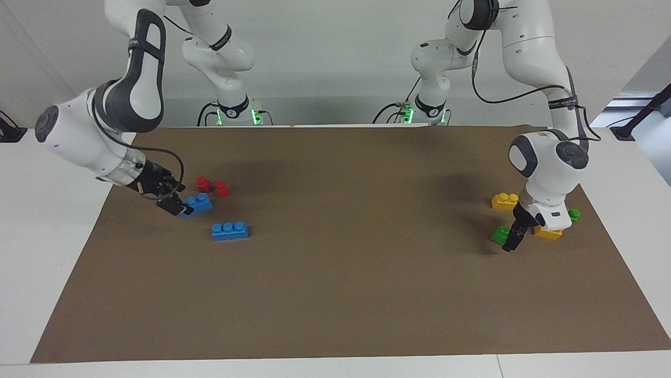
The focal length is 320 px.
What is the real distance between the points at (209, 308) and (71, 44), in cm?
158.3
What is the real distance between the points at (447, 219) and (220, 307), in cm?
70.8
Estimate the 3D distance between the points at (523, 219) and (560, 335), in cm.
30.8
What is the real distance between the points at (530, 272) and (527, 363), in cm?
24.4
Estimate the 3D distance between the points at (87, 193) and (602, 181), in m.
1.737
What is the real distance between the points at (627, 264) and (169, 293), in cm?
130.0
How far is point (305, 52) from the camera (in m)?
1.671
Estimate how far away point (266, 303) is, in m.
0.854
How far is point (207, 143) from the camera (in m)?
1.179
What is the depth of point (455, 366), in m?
0.772
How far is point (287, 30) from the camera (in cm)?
157.8
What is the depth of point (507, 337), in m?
0.812
